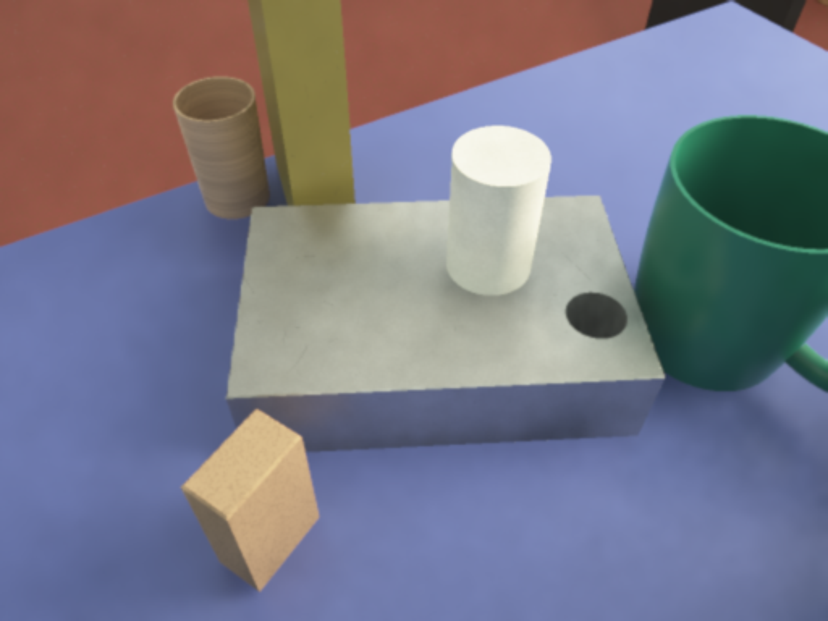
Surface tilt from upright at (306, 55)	0°
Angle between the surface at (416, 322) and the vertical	90°
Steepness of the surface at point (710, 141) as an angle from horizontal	90°
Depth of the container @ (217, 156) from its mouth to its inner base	49 mm
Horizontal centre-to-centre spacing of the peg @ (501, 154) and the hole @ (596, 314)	44 mm
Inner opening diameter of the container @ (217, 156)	32 mm
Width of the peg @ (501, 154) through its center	31 mm
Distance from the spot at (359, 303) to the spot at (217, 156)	107 mm
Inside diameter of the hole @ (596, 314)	22 mm
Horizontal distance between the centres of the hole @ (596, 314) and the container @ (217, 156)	183 mm
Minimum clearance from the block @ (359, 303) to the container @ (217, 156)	36 mm
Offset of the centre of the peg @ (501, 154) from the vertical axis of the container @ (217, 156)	139 mm
